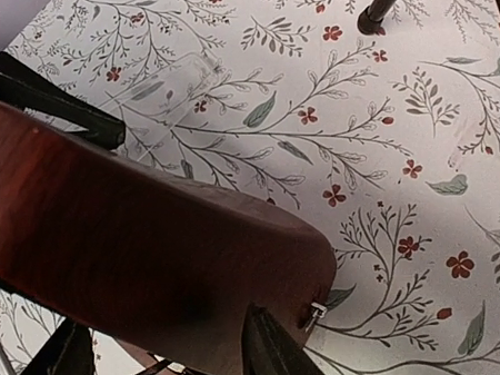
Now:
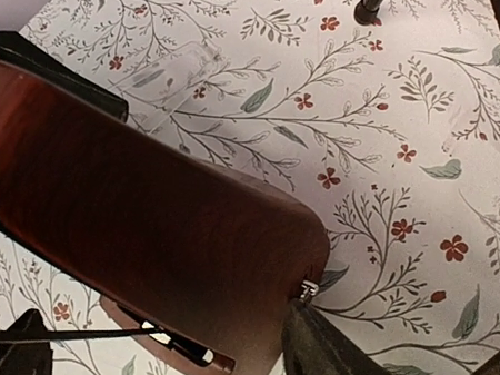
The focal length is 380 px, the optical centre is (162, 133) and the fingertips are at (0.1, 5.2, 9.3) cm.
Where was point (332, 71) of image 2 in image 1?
[336, 84]
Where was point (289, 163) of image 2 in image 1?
[294, 179]
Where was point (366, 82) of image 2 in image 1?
[370, 95]
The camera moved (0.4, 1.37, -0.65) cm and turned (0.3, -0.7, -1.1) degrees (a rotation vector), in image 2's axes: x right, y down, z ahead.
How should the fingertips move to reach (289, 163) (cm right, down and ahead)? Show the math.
Same point in image 1: (294, 179)
Lens distortion: too large to triangulate
Depth: about 24.4 cm
Right of the camera: about 8.5 cm
Down from the camera: about 2.0 cm
From the fingertips = (right, down, depth) - fingertips = (8.5, 2.0, 24.4) - (0.1, 5.2, 9.3) = (8.4, -3.2, 15.1) cm
Between the fingers? no
